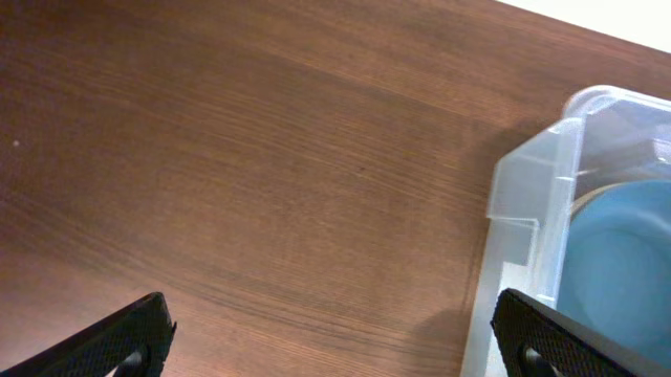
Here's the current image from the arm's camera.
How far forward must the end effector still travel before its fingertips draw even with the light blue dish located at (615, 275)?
194 mm
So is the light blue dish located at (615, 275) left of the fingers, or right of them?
right
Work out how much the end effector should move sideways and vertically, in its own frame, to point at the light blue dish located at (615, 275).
279 mm right and 153 mm down
